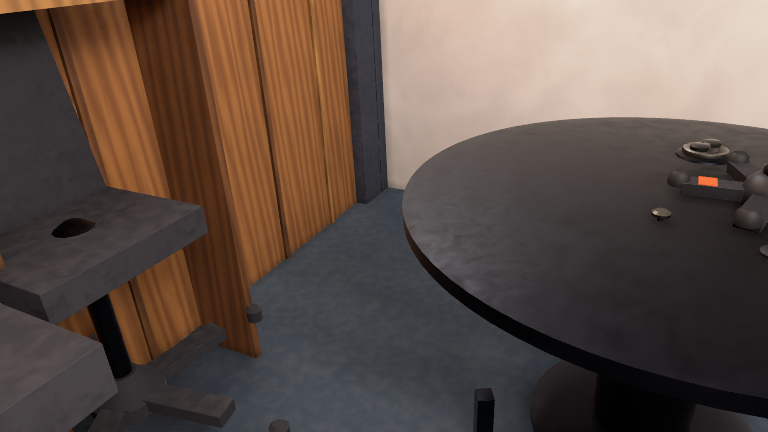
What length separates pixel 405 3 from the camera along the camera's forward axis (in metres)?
2.939

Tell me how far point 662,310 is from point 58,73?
1.537m

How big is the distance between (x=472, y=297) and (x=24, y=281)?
3.006ft

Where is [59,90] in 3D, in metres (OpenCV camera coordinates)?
(-0.865, -0.335, 1.455)

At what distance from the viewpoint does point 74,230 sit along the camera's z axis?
1.316 meters

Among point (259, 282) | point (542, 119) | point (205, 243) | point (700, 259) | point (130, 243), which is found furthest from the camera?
point (542, 119)

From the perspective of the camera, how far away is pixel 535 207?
1312mm

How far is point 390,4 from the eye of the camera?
2980 mm

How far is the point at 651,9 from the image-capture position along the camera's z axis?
243.3 cm

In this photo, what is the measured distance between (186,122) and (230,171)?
575 mm

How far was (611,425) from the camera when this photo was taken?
1.592 meters

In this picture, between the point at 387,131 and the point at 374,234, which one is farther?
the point at 387,131

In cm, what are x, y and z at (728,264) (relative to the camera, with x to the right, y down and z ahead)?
(66.0, 9.3, 104.6)

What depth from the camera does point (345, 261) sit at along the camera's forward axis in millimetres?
2675

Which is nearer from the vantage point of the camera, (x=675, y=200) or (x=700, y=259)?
(x=700, y=259)

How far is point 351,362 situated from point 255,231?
810 millimetres

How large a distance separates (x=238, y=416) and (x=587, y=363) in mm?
1308

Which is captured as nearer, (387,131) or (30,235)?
(30,235)

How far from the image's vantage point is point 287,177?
8.640ft

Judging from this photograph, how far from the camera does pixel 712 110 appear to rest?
8.156 ft

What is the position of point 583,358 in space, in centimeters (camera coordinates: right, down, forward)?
(31.6, 22.6, 86.6)

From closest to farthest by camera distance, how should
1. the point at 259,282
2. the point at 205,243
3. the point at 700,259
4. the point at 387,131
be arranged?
the point at 700,259 → the point at 205,243 → the point at 259,282 → the point at 387,131

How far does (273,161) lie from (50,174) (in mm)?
1131
